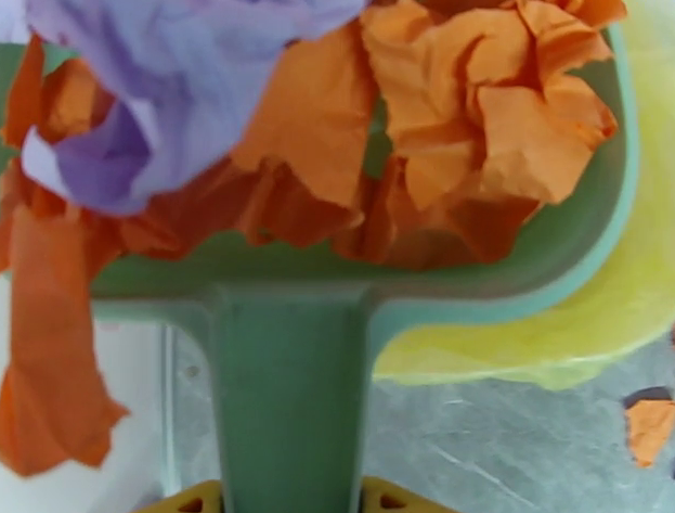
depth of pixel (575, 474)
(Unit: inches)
12.9 inches
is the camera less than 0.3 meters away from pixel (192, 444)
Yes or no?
no
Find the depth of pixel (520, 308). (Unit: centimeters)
7.2 centimeters
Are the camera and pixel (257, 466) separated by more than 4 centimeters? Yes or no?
yes
